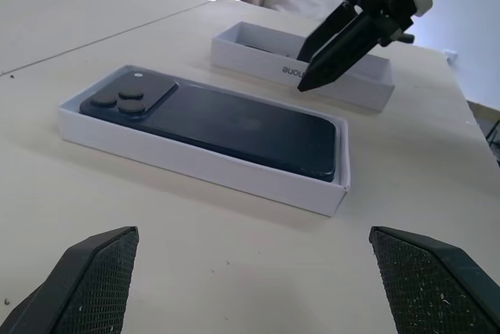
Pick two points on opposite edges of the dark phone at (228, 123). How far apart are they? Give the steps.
Real span ≈ 14.9 cm
Edges: (103, 88), (334, 153)
Span in pixels = √((334 - 103)² + (153 - 88)²) = 240 px
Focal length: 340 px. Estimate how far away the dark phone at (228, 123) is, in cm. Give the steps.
Depth = focal length × real span / span in pixels = 340 × 14.9 / 240 = 21.1 cm
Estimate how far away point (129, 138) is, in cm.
19.0
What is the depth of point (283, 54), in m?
0.393
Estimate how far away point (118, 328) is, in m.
0.085
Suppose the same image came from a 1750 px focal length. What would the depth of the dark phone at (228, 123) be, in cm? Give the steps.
Depth = focal length × real span / span in pixels = 1750 × 14.9 / 240 = 108.6 cm
